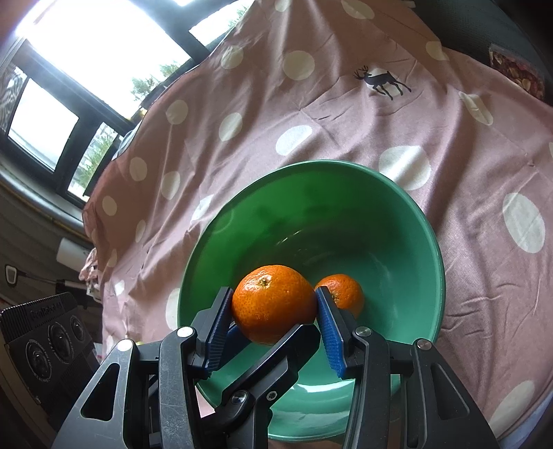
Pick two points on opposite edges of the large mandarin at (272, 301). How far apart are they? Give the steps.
True size ≈ 4.3 cm
Edges: (235, 322), (308, 282)
Size in the image = √((308 − 235)² + (322 − 282)²) = 83 px
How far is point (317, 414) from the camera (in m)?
0.112
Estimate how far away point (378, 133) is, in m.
0.231
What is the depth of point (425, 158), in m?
0.187
